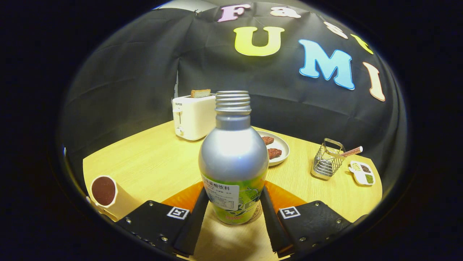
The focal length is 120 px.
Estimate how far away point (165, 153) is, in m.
0.340
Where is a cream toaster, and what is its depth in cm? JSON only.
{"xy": [193, 110], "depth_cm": 38.8}
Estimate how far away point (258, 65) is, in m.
0.543
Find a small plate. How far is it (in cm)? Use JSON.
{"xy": [279, 144], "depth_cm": 38.7}
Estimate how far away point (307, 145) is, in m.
0.410
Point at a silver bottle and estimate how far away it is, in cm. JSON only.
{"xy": [233, 153], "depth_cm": 8.1}
